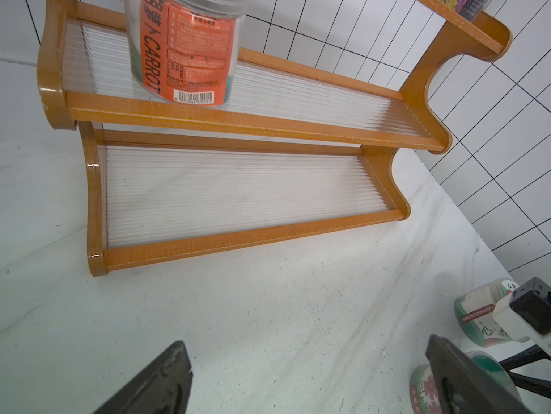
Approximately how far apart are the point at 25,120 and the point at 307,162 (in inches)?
15.36

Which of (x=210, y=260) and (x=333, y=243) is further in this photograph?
(x=333, y=243)

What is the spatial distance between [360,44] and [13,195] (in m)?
0.654

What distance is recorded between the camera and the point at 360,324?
0.323m

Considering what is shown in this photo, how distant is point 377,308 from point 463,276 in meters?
0.256

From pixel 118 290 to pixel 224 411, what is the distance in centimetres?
14.8

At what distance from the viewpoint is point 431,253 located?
18.17 inches

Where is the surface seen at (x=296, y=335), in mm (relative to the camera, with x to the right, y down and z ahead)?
(27, 144, 289)

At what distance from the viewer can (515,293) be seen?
276mm

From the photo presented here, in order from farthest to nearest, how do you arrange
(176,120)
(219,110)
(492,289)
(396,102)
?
(396,102) → (492,289) → (219,110) → (176,120)

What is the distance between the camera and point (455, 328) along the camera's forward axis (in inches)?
14.66

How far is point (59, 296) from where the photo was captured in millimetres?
242

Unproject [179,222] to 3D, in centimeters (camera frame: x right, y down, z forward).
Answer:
(-11.7, 1.9, 32.0)

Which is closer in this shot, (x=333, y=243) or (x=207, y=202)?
(x=207, y=202)

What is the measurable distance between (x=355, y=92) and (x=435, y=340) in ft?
1.262

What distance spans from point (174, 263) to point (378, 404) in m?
0.283

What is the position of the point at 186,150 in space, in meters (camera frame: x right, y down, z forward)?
(-0.131, -0.080, 0.391)

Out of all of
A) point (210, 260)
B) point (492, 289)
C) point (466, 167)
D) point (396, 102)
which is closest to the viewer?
point (210, 260)

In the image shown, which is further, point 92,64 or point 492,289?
point 492,289

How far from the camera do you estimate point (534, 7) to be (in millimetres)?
489

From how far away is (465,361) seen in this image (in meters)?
0.069

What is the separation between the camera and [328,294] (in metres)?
0.333

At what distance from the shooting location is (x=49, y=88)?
15.9cm
